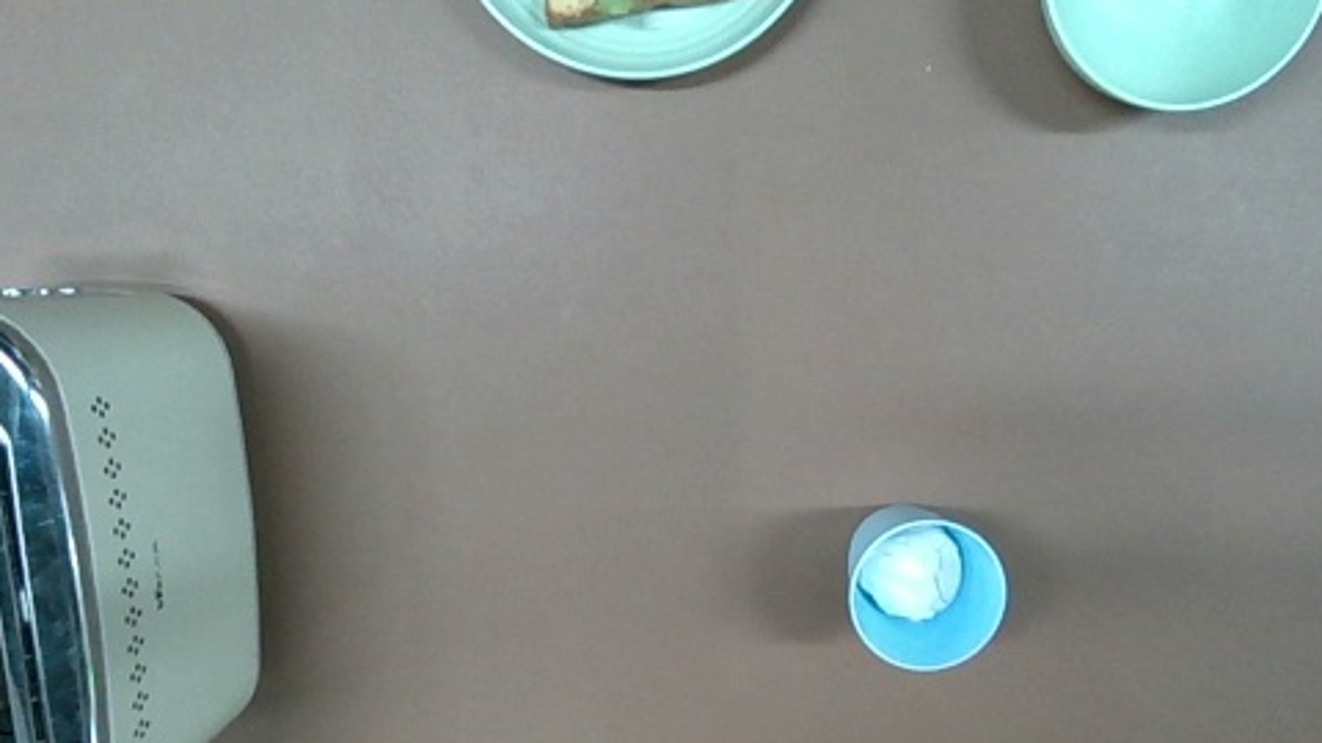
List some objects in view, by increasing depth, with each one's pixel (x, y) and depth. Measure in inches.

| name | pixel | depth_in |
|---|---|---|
| small blue cup | [954, 637] | 21.4 |
| white egg | [915, 576] | 22.4 |

